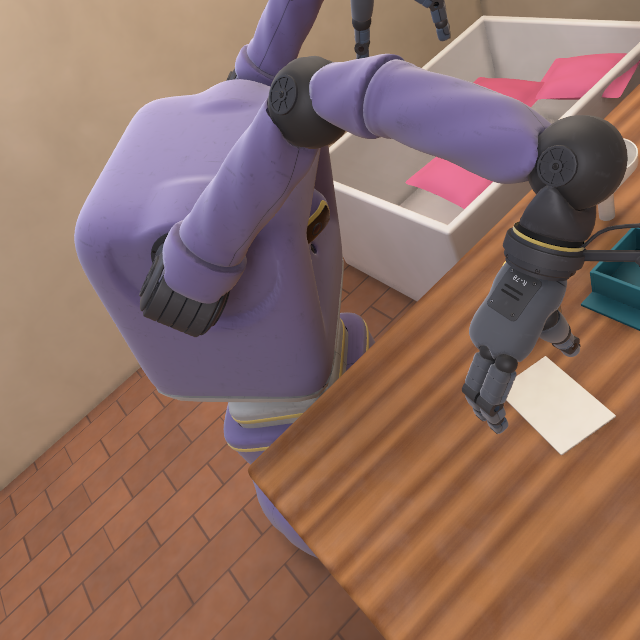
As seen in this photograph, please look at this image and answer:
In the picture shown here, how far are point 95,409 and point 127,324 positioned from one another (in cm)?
156.9

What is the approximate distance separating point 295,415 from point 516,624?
2.336 ft

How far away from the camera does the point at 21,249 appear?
1.951 metres

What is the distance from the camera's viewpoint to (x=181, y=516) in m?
1.834

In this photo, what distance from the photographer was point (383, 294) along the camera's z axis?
210.1 cm

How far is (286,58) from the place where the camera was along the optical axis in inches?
40.24

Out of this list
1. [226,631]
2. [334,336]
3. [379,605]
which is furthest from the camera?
[226,631]

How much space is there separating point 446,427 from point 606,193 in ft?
1.345

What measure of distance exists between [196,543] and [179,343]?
1.019 m

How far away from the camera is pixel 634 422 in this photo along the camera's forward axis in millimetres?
671

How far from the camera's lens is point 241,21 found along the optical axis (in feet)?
6.799

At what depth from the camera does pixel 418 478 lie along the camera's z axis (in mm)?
735

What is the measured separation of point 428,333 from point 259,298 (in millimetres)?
260

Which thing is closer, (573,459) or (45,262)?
(573,459)

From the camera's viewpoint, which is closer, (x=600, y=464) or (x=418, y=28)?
(x=600, y=464)

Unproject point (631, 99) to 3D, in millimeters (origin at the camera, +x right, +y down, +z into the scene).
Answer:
(551, -390, 1030)

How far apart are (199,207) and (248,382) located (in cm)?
41.3

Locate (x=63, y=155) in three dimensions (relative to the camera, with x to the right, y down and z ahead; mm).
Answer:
(-841, -539, 1910)

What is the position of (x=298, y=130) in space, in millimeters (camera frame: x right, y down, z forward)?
(-22, -194, 597)

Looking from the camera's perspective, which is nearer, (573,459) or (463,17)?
(573,459)

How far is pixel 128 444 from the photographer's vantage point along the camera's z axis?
214.0cm

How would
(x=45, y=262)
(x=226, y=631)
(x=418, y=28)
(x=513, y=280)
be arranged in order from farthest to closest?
(x=418, y=28), (x=45, y=262), (x=226, y=631), (x=513, y=280)

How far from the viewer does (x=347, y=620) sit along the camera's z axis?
1.429 meters
